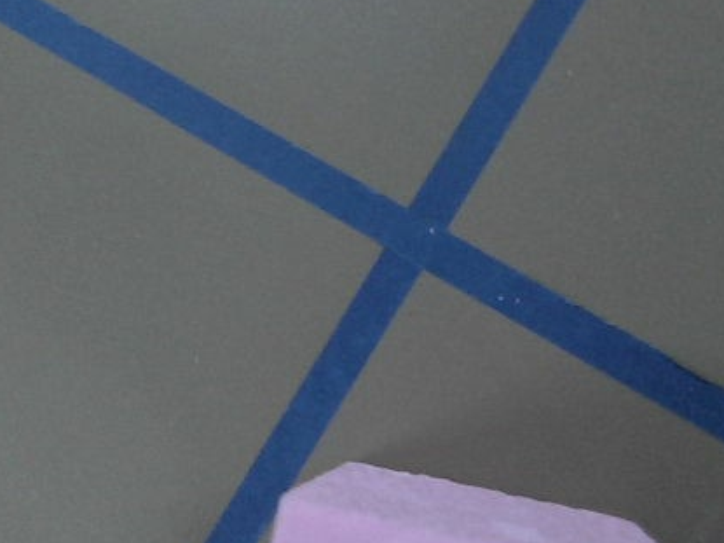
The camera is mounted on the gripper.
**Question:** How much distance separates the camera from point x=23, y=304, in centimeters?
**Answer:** Roughly 19 centimeters.

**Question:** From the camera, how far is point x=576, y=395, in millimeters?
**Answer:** Roughly 173 millimeters.

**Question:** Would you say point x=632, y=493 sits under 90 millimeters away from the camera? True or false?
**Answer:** False.

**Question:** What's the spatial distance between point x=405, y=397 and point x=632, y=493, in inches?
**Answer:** Roughly 2 inches.

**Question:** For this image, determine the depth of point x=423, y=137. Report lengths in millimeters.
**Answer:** Roughly 185 millimeters.

